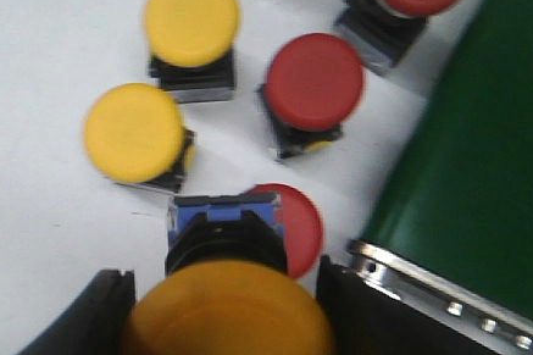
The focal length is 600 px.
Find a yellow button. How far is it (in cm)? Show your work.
Position in the image: (190, 17)
Edge pixels: (144, 18), (238, 18)
Size in pixels = 238 - 144 = 94 px
Actual size ~ 3.6 cm
Depth = focal length * actual size / size in pixels = 600 * 3.6 / 94 = 23.0 cm
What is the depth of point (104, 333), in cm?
9.6
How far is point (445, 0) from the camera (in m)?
0.231
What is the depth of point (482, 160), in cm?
22.8
